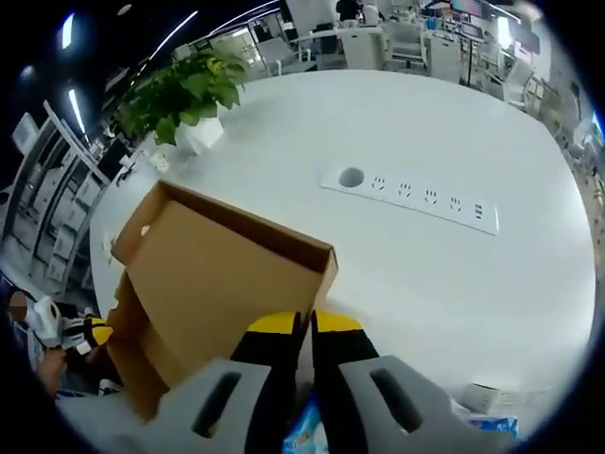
Question: In three-dimensional space, how far apart are the raised lid at [222, 274] and the spot at [190, 343]?
Answer: Roughly 0.079 m.

Question: The raised lid at [222, 274] is how far from the camera?
Answer: Roughly 0.175 m.

Question: Looking at this photo, what's the depth of the spot at [190, 343]?
Answer: Roughly 0.141 m.

Question: i need the depth for the spot at [366, 300]
Answer: Roughly 0.210 m.

Question: depth from camera for the spot at [356, 327]
Answer: Roughly 0.086 m.

Question: Estimate the camera's range to the spot at [260, 103].
Answer: Roughly 0.596 m.

Question: Looking at this photo, is the spot at [191, 202] or the spot at [294, 258] farther from where the picture was taken?
Answer: The spot at [191, 202].

